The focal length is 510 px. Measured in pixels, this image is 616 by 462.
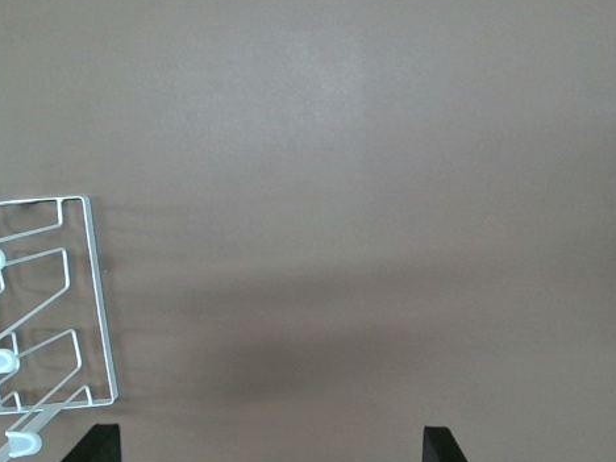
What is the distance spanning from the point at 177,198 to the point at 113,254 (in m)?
0.090

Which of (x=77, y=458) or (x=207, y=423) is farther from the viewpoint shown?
(x=207, y=423)

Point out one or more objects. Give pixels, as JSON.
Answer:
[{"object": "rack", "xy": [7, 329]}]

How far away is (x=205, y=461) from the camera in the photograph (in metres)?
0.563

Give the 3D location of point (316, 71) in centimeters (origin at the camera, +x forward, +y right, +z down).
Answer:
(50.9, 0.8, -15.8)

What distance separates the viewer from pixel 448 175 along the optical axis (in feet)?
1.718

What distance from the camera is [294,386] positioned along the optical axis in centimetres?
55.2

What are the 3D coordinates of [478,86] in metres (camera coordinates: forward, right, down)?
(0.512, 0.171, -0.145)

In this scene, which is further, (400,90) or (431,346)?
(431,346)

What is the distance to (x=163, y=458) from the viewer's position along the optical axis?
56.2 cm

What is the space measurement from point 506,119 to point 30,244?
50.6cm

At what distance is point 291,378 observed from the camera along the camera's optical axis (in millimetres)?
551

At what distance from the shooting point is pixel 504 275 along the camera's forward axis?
0.538 meters

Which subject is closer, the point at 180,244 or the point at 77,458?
the point at 77,458

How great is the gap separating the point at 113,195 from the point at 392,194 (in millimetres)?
287

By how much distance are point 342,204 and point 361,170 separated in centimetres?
3.9

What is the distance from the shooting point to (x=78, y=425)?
55.8 centimetres

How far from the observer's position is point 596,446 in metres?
0.564
